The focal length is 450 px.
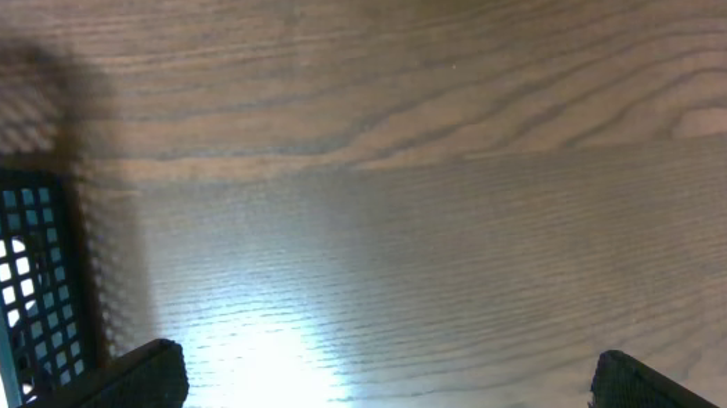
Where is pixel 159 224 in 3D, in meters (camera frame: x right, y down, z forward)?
(-0.135, 0.014, 0.305)

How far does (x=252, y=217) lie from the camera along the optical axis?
0.305 metres

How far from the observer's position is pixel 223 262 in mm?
308

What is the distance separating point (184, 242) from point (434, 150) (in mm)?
178

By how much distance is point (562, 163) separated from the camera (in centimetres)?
30.1

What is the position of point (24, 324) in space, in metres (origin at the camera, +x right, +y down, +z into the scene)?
(-0.180, 0.064, 0.244)

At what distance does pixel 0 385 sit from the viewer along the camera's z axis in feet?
0.961

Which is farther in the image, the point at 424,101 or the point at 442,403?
the point at 442,403

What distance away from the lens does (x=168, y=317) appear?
311 mm

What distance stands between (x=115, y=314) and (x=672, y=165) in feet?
1.303

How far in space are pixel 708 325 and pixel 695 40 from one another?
0.664 feet

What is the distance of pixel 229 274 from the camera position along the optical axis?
309 mm

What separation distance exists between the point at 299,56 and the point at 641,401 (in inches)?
10.64

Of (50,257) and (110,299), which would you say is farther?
(110,299)

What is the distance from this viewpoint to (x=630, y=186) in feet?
0.992

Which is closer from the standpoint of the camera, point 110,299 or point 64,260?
point 64,260

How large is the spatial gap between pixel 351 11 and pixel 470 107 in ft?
0.323

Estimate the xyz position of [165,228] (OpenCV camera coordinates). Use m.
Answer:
(-0.132, 0.017, 0.305)

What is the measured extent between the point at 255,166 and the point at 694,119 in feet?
0.987

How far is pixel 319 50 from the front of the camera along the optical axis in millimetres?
294

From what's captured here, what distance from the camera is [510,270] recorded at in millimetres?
308
